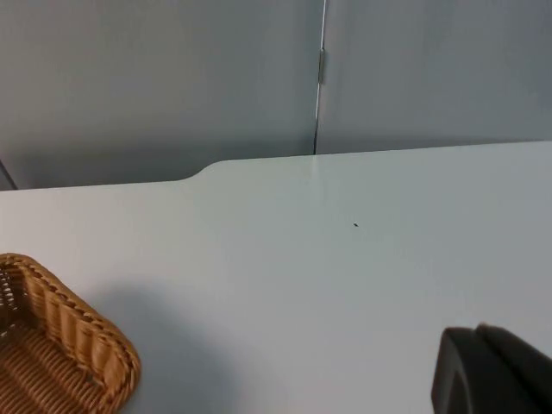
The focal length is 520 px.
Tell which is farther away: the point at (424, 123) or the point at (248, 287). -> point at (424, 123)
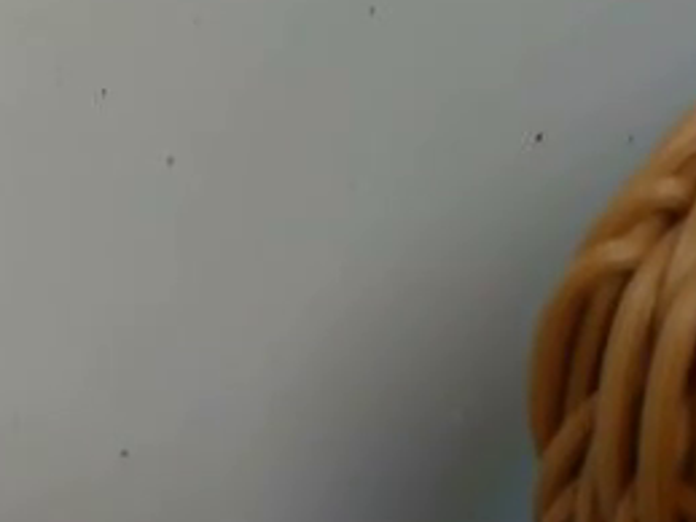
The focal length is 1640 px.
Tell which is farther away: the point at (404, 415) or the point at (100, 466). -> point at (404, 415)
